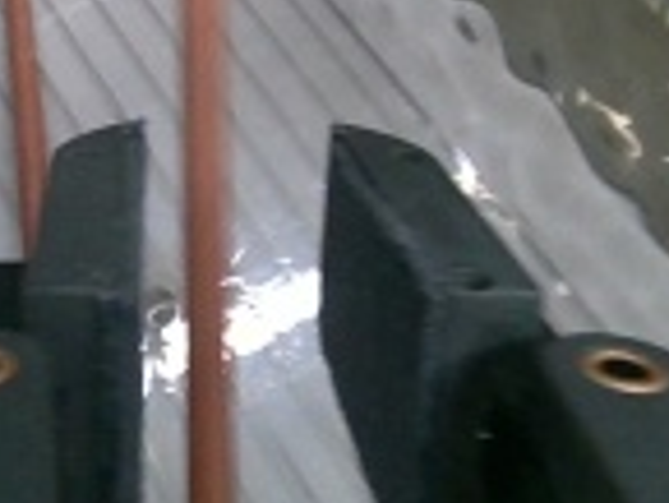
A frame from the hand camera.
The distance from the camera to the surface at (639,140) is 18.1 centimeters.
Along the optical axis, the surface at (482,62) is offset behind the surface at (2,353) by 13.5 centimeters.
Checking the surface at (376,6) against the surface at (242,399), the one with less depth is the surface at (242,399).
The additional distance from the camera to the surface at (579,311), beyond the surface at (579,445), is 14.1 centimeters.
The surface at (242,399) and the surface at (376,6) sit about 9.3 centimeters from each other.
